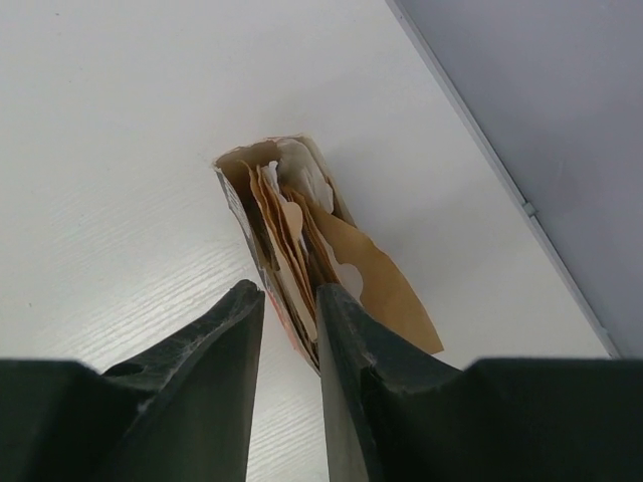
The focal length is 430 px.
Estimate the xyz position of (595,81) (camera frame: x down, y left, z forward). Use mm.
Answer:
(-108, -186, 303)

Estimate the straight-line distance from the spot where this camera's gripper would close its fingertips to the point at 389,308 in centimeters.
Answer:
7.5

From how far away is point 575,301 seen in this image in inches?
15.32

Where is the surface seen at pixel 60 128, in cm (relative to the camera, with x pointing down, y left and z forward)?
(-9.8, 22.7, 36.1)

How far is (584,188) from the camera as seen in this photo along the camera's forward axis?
365mm

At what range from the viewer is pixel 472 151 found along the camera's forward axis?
1.281 ft

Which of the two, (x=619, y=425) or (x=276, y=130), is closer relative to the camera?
(x=619, y=425)

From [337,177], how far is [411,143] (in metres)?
0.073

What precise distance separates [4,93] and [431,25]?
391 mm

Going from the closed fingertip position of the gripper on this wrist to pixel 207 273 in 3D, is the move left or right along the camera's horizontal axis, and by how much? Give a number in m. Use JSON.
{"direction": "left", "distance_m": 0.086}

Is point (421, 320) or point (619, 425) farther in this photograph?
point (421, 320)

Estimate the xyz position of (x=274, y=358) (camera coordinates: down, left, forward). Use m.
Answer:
(0.099, 0.040, 0.362)

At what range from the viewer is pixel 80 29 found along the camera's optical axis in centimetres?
36.9

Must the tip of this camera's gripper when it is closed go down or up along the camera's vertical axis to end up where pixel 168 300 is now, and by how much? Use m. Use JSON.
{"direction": "down", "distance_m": 0.033}

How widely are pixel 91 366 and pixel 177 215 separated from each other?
144 millimetres

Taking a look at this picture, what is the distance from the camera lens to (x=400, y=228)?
0.380 m

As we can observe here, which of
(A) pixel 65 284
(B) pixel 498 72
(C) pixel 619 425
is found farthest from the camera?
(B) pixel 498 72

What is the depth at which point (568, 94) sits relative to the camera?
1.076 feet

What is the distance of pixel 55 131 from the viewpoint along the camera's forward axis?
0.360 m

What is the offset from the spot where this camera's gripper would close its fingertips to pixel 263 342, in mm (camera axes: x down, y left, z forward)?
(68, 38, 213)

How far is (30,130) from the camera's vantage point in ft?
1.177

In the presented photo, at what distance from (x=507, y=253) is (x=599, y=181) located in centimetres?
8.8

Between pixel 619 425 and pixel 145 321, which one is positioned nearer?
pixel 619 425

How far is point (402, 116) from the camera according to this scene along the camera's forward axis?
0.388 meters

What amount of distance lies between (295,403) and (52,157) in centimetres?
29.6

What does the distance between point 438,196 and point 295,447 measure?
245mm

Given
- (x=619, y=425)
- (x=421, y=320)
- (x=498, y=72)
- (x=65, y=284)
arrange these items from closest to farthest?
(x=619, y=425)
(x=421, y=320)
(x=65, y=284)
(x=498, y=72)
